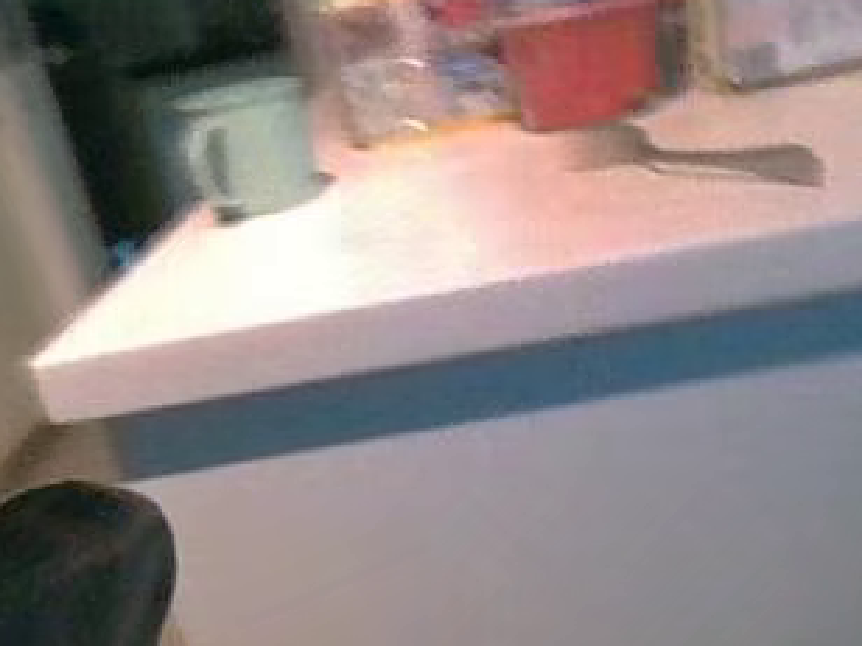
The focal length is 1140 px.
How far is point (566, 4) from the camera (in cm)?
85.8
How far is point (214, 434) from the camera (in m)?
0.576
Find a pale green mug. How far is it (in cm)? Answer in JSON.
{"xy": [247, 130], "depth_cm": 73.4}
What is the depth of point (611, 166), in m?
0.676
